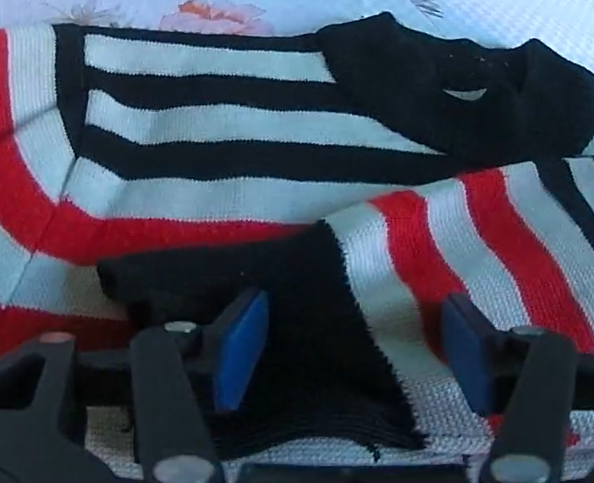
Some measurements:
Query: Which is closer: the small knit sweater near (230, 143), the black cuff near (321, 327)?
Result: It looks like the black cuff is nearer.
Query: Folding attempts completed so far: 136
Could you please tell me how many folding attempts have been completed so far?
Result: So far, 136 folding attempts have been completed.
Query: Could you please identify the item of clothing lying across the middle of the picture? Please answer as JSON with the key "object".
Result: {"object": "sweater"}
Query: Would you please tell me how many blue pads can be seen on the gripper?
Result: There are two blue pads on the gripper.
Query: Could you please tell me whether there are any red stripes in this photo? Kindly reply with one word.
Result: Yes
